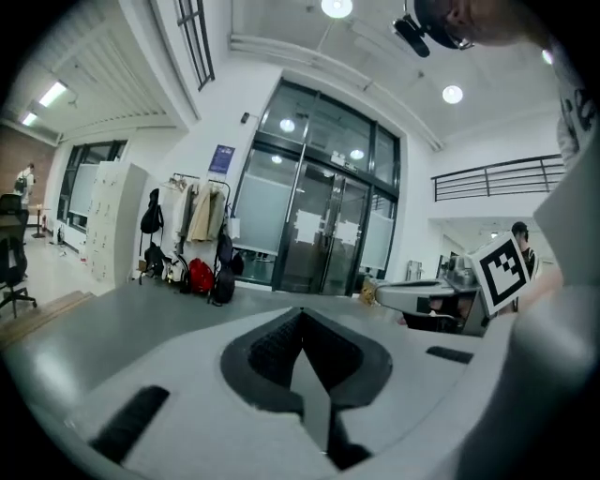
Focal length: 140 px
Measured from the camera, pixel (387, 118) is 2.90 m away.
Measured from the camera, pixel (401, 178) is 3.33 m away.
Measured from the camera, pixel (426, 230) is 3.42 m away.
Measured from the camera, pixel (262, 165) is 2.43 m away.
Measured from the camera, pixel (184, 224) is 1.45 m away.
